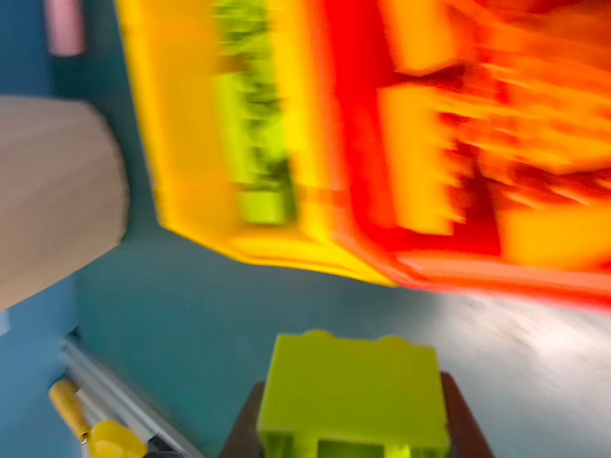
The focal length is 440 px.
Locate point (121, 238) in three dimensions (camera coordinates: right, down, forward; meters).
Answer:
(-0.187, 0.005, 0.469)

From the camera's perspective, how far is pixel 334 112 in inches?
6.67

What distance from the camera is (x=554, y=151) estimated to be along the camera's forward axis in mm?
151

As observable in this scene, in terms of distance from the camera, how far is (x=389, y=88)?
0.618 feet

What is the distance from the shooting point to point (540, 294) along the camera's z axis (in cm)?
16.9

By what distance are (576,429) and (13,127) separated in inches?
16.92

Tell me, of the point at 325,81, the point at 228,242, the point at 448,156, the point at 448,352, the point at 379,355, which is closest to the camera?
the point at 379,355

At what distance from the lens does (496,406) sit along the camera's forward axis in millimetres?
244

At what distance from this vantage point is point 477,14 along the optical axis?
0.504 ft

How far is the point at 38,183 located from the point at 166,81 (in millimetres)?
190

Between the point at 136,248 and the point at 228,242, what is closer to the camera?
the point at 228,242

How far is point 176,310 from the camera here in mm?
442

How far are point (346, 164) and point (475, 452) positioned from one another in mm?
121

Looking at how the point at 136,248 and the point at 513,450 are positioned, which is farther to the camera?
the point at 136,248

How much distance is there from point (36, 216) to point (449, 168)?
33.3 cm

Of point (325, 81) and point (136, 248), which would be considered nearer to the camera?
point (325, 81)

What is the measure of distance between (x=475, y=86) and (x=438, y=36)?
0.03 metres

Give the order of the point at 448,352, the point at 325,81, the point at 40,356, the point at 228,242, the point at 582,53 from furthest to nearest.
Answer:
the point at 40,356
the point at 228,242
the point at 448,352
the point at 325,81
the point at 582,53

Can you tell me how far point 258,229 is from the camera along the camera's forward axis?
269 mm

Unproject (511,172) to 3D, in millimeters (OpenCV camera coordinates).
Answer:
(81, -21, 166)

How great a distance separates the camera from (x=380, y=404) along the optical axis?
0.07 meters

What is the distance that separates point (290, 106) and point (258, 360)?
0.812 ft

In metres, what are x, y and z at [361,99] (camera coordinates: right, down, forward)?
(0.024, -0.052, 0.181)
